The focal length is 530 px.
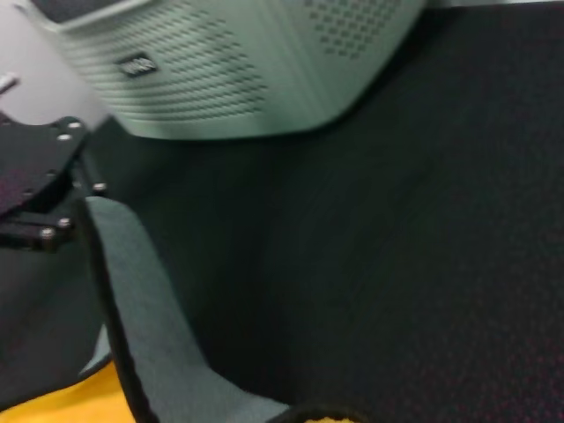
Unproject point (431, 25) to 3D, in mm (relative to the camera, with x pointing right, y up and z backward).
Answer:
(131, 172, -493)

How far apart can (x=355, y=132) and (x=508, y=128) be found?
12.4 cm

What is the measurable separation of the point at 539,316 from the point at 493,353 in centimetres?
2.8

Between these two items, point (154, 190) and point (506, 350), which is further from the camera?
point (154, 190)

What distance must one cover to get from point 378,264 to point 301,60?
177 millimetres

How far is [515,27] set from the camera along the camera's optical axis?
42.4cm

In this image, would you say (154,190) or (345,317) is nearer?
(345,317)

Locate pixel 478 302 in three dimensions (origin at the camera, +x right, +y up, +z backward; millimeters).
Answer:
(98, -46, -274)

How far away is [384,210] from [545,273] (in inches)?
4.45

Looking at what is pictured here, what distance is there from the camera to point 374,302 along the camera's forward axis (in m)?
0.310

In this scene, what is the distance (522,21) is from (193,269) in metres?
0.329

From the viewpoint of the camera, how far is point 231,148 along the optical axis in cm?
54.6

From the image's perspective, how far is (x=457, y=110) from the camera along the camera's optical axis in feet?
1.279

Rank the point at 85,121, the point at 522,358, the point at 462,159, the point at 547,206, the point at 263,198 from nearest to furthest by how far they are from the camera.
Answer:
the point at 522,358 < the point at 547,206 < the point at 462,159 < the point at 263,198 < the point at 85,121

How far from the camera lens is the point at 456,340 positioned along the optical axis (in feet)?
0.874

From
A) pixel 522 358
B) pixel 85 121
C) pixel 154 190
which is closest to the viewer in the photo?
pixel 522 358

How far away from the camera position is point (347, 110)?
0.455m

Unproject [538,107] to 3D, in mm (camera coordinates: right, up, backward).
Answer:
(164, 69, -351)

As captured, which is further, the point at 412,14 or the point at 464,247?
the point at 412,14

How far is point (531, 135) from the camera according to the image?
0.336 meters

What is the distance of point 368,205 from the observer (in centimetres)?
36.7

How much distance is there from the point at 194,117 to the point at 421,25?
0.237 meters

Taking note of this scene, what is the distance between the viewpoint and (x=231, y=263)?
1.359ft
